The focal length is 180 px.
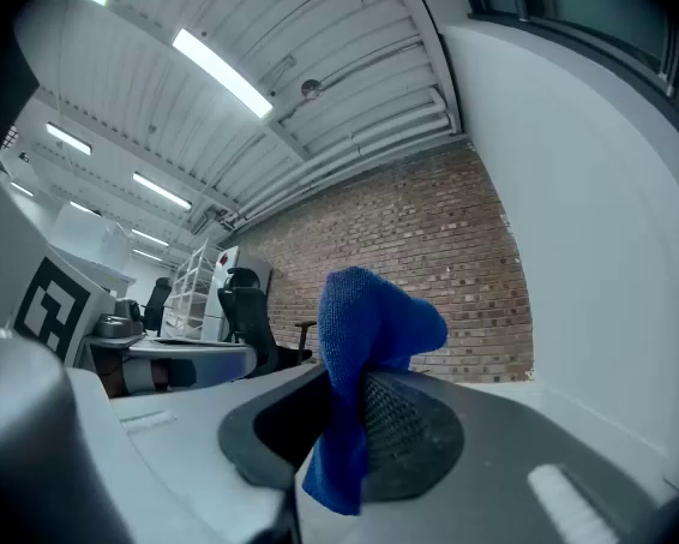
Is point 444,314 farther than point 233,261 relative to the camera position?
No

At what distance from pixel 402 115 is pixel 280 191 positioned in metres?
1.82

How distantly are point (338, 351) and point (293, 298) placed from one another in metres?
1.95

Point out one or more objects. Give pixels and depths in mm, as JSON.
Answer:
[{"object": "blue cloth", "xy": [364, 346], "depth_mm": 97}]

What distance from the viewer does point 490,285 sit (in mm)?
976

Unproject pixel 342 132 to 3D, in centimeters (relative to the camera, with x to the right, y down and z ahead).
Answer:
(2.0, -157.7, 177.3)

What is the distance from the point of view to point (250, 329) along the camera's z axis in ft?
3.83

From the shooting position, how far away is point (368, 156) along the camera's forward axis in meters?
1.76

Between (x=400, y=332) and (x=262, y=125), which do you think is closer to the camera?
(x=400, y=332)

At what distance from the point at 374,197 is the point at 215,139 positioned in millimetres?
2235

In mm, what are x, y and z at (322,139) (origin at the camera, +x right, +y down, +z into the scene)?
(-217, -1561, 1883)

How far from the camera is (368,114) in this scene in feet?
5.05

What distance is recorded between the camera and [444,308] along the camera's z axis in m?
1.11

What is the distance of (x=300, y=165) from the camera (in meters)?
2.05

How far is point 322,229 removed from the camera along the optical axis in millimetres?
2037

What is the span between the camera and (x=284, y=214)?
2.63m

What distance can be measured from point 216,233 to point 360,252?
11.899ft

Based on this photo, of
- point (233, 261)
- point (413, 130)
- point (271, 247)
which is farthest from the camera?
point (271, 247)
